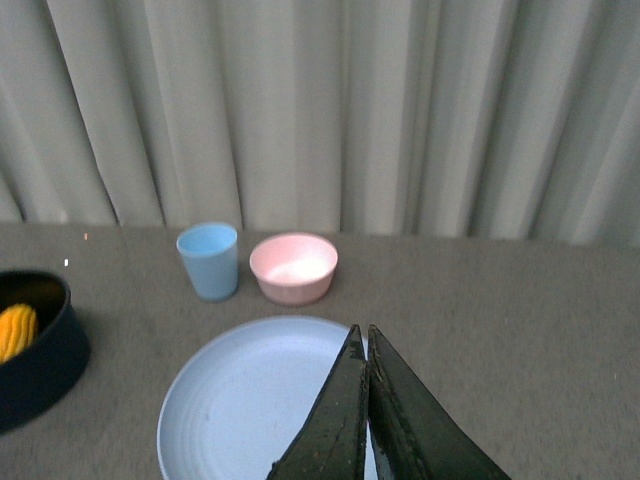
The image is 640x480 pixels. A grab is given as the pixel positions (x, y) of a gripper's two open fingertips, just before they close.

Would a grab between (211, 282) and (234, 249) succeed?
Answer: Yes

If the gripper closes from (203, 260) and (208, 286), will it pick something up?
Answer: Yes

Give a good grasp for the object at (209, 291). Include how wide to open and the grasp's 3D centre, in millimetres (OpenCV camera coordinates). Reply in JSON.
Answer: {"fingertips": [[183, 279], [246, 257]], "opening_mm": 87, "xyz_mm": [-134, 29, 515]}

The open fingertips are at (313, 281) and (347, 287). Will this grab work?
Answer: Yes

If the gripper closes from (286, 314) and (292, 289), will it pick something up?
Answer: Yes

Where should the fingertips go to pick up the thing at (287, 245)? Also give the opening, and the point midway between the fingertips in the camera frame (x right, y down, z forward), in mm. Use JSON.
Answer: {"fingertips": [[310, 277], [353, 274]], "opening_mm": 60, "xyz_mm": [16, 44, 558]}

